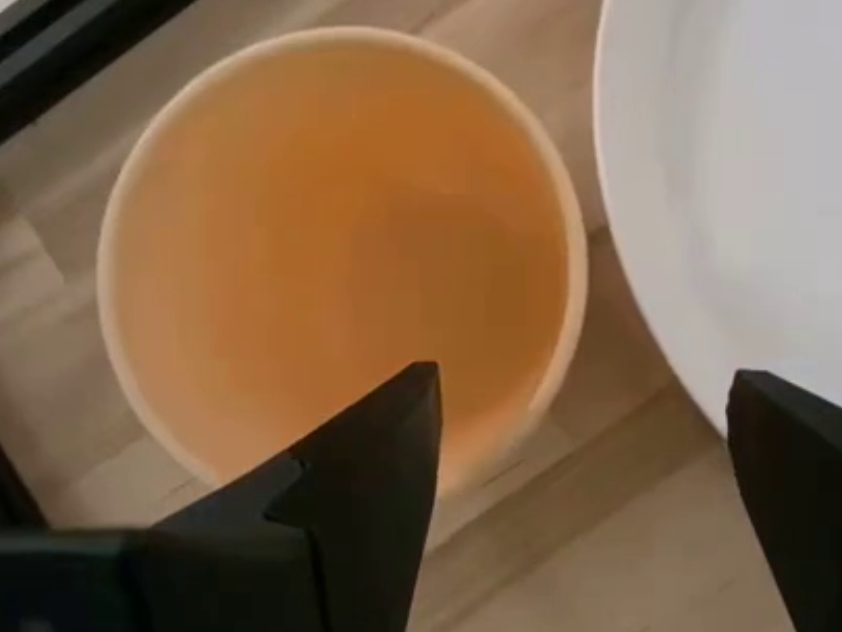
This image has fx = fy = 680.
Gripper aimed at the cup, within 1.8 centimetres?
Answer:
No
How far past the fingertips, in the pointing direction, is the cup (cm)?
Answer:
10.3 centimetres
